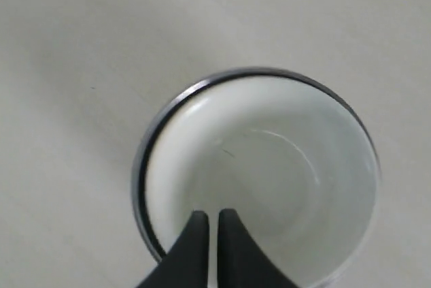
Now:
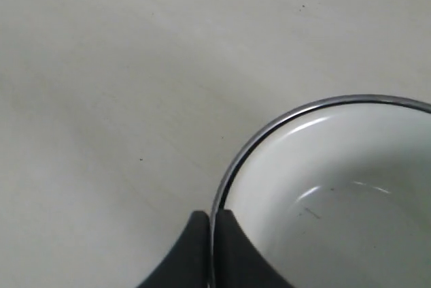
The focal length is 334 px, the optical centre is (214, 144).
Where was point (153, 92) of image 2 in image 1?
[108, 24]
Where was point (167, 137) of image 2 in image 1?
[119, 70]
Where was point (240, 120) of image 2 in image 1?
[185, 59]
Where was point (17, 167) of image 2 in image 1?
out of view
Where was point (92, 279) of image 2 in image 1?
[57, 183]
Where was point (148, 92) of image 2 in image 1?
[103, 23]
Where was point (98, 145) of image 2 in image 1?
[58, 73]
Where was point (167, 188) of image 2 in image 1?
[118, 116]
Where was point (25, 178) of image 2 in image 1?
out of view
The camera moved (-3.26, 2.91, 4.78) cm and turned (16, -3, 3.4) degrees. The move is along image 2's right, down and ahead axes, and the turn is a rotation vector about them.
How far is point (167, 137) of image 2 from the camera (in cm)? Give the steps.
Match in image 1: (119, 70)
Lens distortion: small
Corrected for the turn = (119, 70) rotated by (-16, 3, -3.4) degrees = (138, 170)
Shift in y = 170 - 137 = 33 px
Pixels from centre = 170 - 144 = 26 px
Depth = (focal length * move down - pixels from centre * move ahead) / shift = (334 * 2.91 - 26 * 4.78) / 33 = (971.94 - 124.28) / 33 = 847.66 / 33 = 25.7 cm
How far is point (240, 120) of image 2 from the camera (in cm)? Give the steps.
Match in image 1: (185, 59)
Lens distortion: small
Corrected for the turn = (185, 59) rotated by (-16, 3, -3.4) degrees = (201, 155)
Shift in x = 201 - 240 = -39 px
Pixels from centre = 201 - 214 = -13 px
Depth = (focal length * move right - pixels from centre * move ahead) / shift = (334 * (-3.26) - (-13) * 4.78) / (-39) = (-1088.84 - (-62.14)) / (-39) = -1026.7 / (-39) = 26.3 cm
